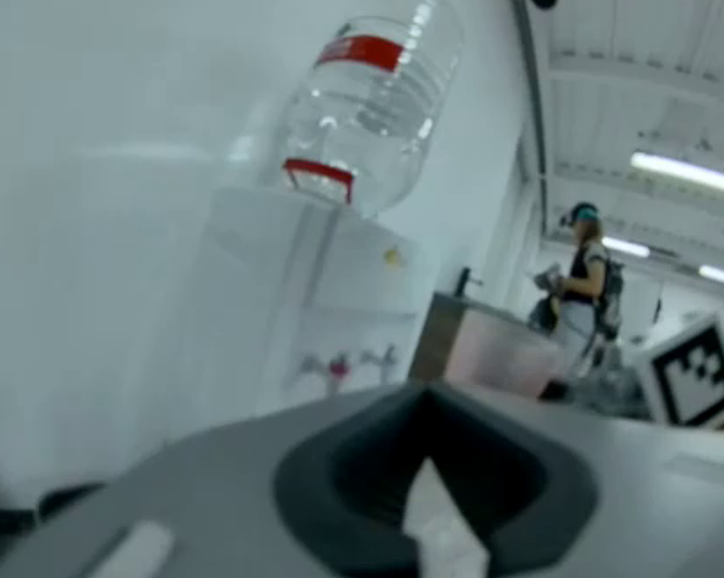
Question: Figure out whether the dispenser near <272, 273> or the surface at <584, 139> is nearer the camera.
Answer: dispenser near <272, 273>

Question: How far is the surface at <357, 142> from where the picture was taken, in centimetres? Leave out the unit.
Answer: 32.4

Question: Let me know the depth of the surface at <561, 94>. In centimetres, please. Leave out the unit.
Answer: 158.8

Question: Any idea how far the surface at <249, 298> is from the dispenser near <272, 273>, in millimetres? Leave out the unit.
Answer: 46

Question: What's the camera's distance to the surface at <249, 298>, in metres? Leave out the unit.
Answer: 0.275

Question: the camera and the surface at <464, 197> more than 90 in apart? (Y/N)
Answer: N

